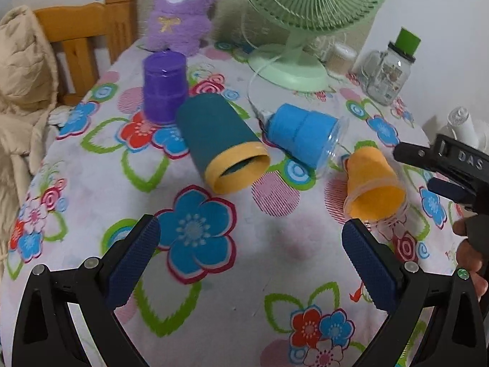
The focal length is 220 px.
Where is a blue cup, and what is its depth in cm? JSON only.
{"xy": [305, 134], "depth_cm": 22.9}
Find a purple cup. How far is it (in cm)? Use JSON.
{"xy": [164, 90], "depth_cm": 23.0}
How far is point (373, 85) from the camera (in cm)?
42.4
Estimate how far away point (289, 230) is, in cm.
21.0
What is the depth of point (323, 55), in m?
0.479
